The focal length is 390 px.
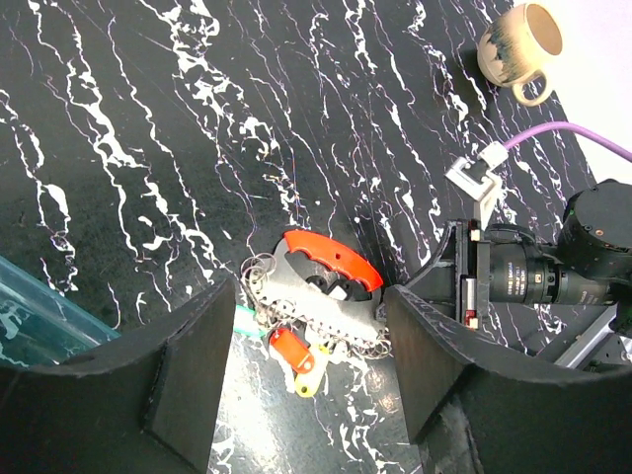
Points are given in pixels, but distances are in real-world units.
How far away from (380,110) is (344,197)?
134 millimetres

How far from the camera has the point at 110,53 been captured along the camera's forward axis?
13.27 inches

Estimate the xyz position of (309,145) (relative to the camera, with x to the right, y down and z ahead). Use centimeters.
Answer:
(-0.8, -10.1, 41.2)

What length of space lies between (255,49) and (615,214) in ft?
1.182

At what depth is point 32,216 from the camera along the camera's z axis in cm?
28.6

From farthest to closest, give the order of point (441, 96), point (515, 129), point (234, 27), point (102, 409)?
point (515, 129)
point (441, 96)
point (234, 27)
point (102, 409)

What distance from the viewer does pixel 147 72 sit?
0.349 meters

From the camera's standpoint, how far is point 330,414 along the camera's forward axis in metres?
0.358

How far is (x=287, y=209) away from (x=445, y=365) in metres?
0.312

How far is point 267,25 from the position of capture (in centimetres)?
42.1

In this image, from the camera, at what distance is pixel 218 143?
1.199 feet

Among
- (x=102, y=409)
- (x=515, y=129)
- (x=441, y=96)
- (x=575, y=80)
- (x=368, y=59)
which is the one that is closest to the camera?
(x=102, y=409)

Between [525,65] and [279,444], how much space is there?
21.97 inches

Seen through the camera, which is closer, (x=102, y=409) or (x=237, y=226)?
(x=102, y=409)

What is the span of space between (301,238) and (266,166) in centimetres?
8.0

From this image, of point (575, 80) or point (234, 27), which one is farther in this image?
point (575, 80)

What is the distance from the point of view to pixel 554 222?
22.97 inches

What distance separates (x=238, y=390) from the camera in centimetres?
32.6

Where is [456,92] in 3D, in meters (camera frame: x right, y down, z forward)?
(0.198, -0.211, 0.545)

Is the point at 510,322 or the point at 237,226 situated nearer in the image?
the point at 237,226

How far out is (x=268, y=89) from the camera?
0.403 m

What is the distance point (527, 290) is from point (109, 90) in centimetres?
40.4

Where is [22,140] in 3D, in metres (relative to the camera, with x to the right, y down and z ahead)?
(-0.228, -0.077, 0.293)
